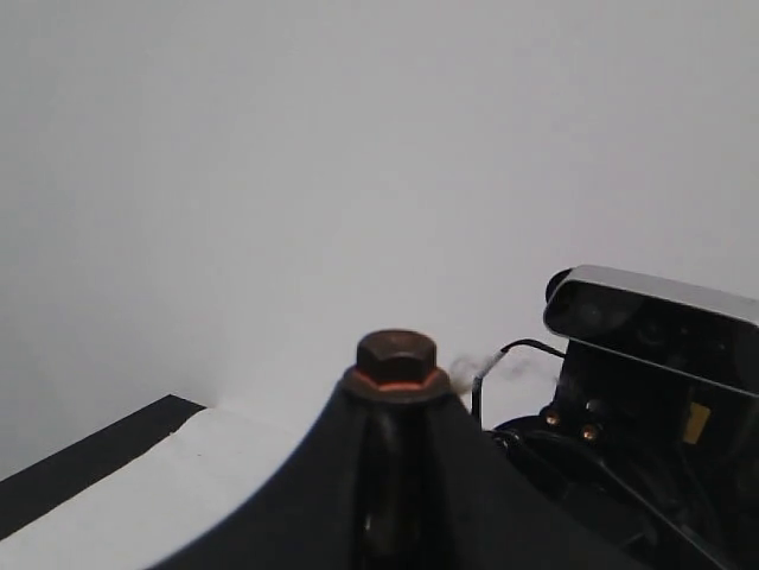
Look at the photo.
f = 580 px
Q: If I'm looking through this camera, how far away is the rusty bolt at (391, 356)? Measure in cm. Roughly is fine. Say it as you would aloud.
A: ten centimetres
